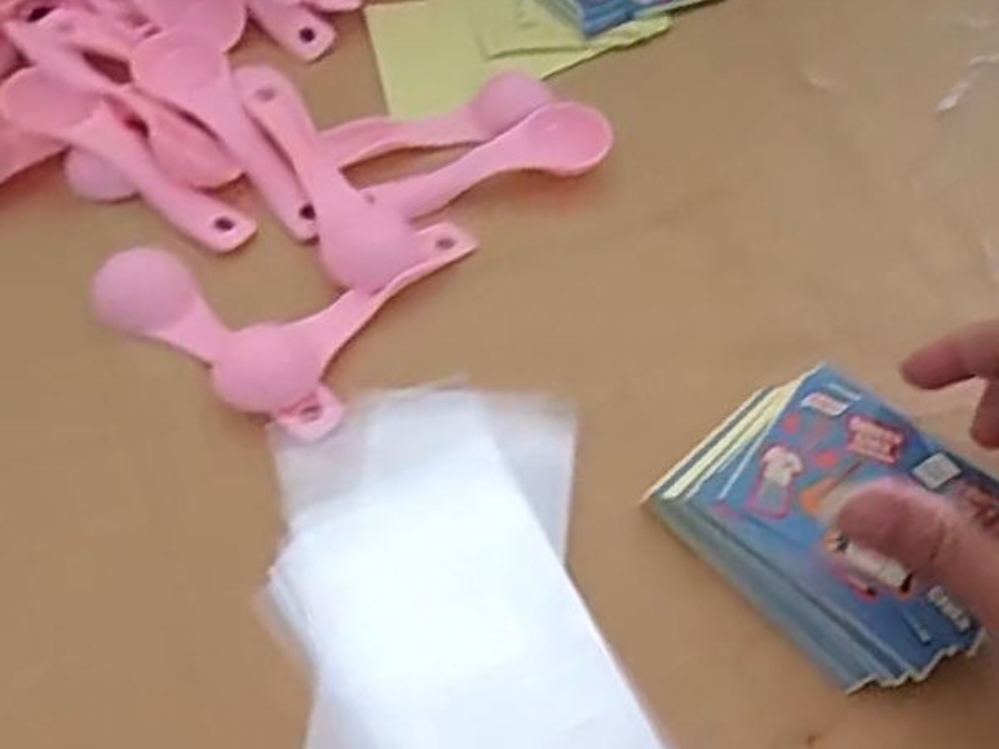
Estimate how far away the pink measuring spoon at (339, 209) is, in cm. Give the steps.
Opposite edges: (235, 69), (410, 269)
True span parallel to the image plane ~ 10.5 cm
Apparent span = sqrt((410 - 235)**2 + (269 - 69)**2) = 266 px
Focal length ~ 1050 px
Distance from the camera = focal length * true span / apparent span = 1050 * 10.5 / 266 = 41.4 cm
